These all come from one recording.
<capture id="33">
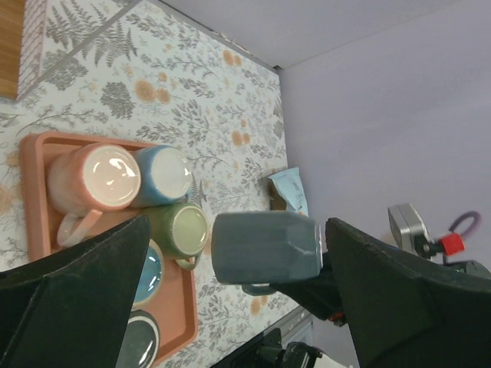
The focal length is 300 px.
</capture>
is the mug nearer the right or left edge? left
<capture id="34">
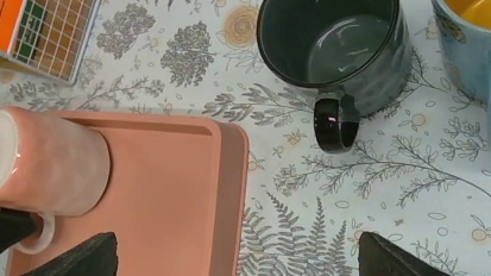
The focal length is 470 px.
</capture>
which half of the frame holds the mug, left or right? right
